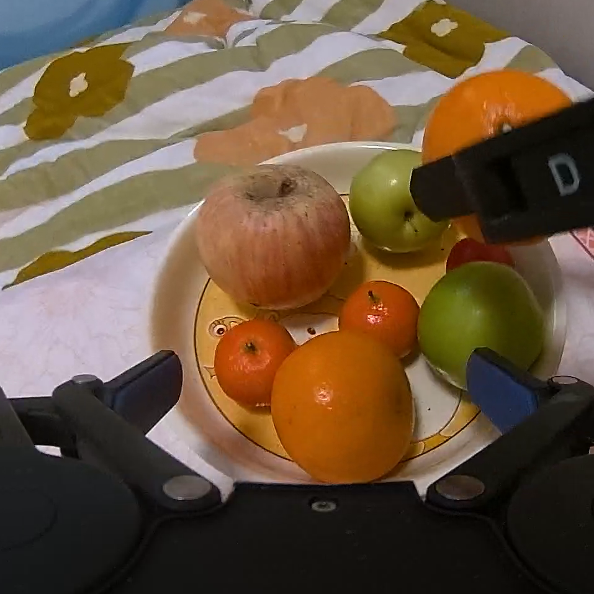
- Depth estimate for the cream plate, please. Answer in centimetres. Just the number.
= 23.1
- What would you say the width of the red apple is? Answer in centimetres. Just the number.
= 6.8
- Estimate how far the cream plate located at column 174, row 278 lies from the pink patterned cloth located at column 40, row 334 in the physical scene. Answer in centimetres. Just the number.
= 10.7
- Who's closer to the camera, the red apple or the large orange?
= large orange
